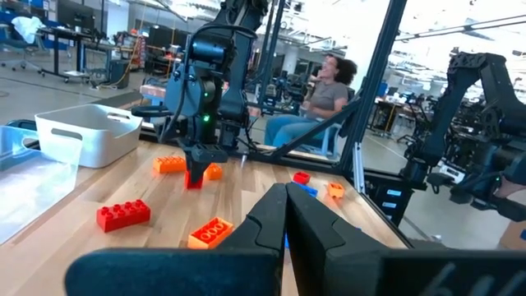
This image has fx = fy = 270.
The red block located at [123, 215] would end up on which side, right or left, if the picture were turned through 360°? left
Would a depth camera at this viewpoint give the red block located at [123, 215] a lesser depth reading than the orange two-by-four studded brick located at [214, 172]? yes
Which direction, left or right as seen in the image, should the orange two-by-four studded brick located at [214, 172] be nudged to get it farther from the red block located at [123, 215]? right
Which of the orange block located at [209, 235] or the orange two-by-four studded brick located at [214, 172] survives longer if the picture is cropped downward from its top? the orange block
With only the camera's flash as light, would the orange two-by-four studded brick located at [214, 172] receive less flash light than the orange block located at [209, 235]? yes
A scanner reads this picture one horizontal line at a time, beginning with the bottom line. Which of the orange block located at [209, 235] or the orange two-by-four studded brick located at [214, 172] does it reach first? the orange block
